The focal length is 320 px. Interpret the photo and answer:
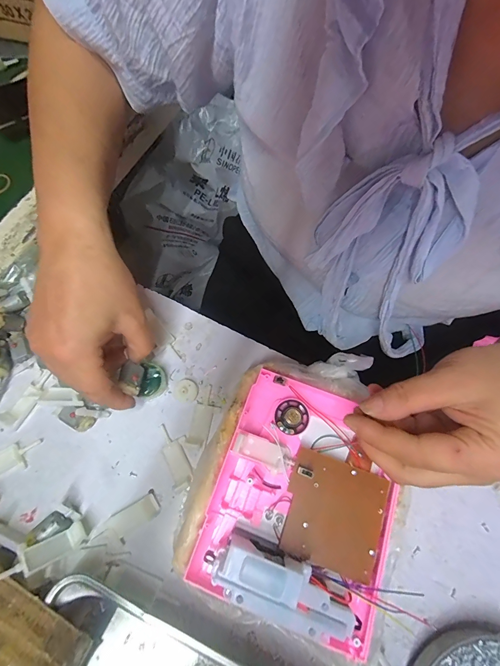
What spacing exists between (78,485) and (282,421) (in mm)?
188

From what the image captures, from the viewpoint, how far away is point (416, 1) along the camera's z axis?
0.14 metres

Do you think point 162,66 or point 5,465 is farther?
point 5,465

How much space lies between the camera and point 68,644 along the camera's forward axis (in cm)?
20.2

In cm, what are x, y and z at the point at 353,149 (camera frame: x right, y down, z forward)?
(6.3, -11.3, 19.3)

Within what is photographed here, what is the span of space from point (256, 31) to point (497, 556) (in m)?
0.42

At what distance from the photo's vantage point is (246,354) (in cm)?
32.0

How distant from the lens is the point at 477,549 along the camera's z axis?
0.27 meters

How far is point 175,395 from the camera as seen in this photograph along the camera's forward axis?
0.30 metres

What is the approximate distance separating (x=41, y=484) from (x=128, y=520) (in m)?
0.09

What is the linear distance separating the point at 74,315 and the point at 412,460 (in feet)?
0.74

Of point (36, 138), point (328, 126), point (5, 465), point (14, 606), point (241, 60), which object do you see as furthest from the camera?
point (5, 465)

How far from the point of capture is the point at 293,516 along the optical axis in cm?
23.8

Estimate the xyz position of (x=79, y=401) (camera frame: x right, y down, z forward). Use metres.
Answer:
(-0.152, 0.062, 0.282)

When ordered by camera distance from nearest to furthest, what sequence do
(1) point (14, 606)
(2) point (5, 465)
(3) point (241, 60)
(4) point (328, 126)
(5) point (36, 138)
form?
(4) point (328, 126)
(3) point (241, 60)
(1) point (14, 606)
(5) point (36, 138)
(2) point (5, 465)

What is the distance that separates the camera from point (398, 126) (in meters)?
0.17

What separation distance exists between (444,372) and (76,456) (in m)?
0.30

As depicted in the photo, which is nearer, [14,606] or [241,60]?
[241,60]

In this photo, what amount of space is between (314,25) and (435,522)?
1.192 ft

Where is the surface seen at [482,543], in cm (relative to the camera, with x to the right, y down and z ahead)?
(19.8, 17.9, 26.8)

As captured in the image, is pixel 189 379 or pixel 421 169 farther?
pixel 189 379

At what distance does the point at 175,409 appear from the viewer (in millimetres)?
299

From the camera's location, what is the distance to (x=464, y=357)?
0.20 meters
